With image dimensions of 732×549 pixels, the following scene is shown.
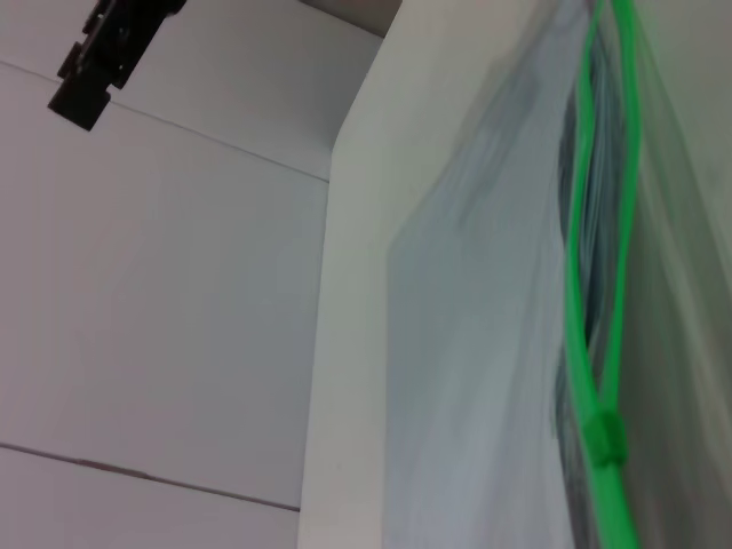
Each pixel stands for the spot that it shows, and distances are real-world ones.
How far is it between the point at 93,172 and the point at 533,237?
0.498 meters

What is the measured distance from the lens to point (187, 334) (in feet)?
1.953

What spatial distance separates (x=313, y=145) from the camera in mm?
854

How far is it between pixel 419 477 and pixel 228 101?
60.4 centimetres

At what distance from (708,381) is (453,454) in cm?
14.9

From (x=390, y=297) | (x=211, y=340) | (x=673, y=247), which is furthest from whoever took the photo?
(x=211, y=340)

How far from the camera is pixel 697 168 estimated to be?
0.762ft

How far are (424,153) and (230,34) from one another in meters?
0.521

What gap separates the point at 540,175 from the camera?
0.332 metres

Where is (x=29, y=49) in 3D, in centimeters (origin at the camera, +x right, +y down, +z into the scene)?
(-35.3, -24.5, 75.5)

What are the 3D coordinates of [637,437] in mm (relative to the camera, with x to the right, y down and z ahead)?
(87, 50, 220)

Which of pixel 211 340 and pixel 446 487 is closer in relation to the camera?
pixel 446 487

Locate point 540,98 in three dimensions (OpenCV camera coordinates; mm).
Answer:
(93, -91, 358)

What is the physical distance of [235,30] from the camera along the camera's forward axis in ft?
3.083

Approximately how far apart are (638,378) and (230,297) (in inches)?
18.23

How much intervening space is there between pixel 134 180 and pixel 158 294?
0.145 metres

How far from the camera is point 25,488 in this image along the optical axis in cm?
46.6

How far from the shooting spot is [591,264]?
0.254 m

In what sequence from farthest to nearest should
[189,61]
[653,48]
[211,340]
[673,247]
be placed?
[189,61], [211,340], [653,48], [673,247]

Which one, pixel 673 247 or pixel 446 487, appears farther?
pixel 446 487

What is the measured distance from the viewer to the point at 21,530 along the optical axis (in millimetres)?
448

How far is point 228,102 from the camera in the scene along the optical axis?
0.836 meters
